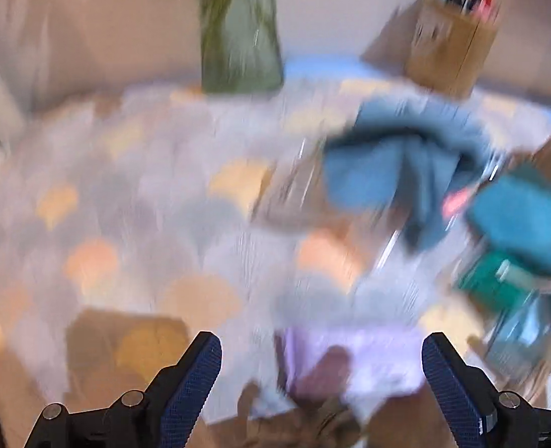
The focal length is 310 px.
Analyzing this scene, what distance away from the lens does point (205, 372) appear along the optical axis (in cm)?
9.3

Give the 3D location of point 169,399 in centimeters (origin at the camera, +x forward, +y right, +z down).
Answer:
(7.1, -3.0, 4.6)

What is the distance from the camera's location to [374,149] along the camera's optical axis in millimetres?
175

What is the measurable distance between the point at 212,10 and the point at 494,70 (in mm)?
410

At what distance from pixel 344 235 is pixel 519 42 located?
426mm

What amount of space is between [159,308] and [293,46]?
32.4cm

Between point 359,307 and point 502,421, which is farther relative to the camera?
point 359,307

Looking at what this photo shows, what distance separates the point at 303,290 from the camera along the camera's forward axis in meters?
0.19

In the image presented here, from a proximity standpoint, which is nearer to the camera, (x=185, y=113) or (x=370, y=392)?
(x=370, y=392)

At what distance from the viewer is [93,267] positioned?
209 mm

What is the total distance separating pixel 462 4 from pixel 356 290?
0.31 m

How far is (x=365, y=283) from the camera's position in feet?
0.64

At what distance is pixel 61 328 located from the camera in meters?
0.18

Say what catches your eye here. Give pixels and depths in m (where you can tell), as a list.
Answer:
- teal folded cloth (524, 224): 0.180 m
- crumpled blue cloth (403, 164): 0.174 m
- patterned tablecloth (131, 199): 0.238 m
- brown pen holder (453, 43): 0.245 m
- green glass vase (242, 18)
- lilac cloth (358, 360): 0.149 m

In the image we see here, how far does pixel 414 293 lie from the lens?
189mm

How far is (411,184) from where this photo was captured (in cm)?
17.3

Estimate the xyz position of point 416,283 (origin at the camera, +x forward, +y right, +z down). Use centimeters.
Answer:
(19.2, 9.6, 3.9)

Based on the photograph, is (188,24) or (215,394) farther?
(188,24)
